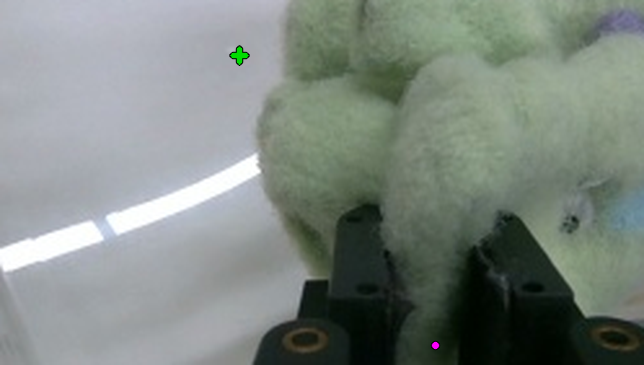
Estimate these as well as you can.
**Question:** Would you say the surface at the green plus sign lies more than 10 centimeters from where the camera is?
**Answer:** yes

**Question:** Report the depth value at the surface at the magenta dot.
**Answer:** 8.8 centimeters

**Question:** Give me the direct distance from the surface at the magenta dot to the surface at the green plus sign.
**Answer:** 16.0 centimeters

